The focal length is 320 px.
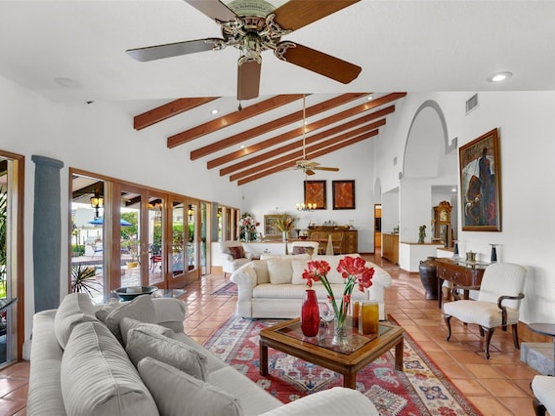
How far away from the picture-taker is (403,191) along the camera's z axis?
7.81m

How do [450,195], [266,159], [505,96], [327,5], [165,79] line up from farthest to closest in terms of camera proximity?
[450,195]
[266,159]
[505,96]
[165,79]
[327,5]

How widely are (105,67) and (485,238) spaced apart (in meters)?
4.77

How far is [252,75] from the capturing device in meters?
2.09

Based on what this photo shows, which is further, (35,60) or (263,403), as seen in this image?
(35,60)

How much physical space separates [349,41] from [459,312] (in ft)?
9.23

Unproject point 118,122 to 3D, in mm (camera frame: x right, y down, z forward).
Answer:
(-2228, -1201, 4560)

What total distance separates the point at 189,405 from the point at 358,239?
11738 millimetres

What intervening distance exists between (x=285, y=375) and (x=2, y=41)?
3223 mm

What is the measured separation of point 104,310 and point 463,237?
486 cm

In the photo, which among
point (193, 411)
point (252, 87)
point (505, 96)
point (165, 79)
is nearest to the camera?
point (193, 411)

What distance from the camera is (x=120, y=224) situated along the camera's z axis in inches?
186

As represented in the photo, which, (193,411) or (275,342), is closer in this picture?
(193,411)

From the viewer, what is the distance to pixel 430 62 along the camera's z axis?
8.18ft

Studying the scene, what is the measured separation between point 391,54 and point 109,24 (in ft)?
6.39

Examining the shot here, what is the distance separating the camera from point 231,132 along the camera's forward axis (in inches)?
269

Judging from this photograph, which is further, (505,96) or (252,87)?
(505,96)

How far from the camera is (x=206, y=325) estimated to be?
13.1 ft

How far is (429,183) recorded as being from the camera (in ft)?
25.3

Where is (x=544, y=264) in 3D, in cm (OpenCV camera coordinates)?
(270, 57, 316)

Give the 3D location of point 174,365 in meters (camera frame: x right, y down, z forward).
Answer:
(-0.38, 0.58, 1.19)

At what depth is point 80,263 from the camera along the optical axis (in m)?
3.96

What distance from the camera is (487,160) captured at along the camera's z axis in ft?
13.4
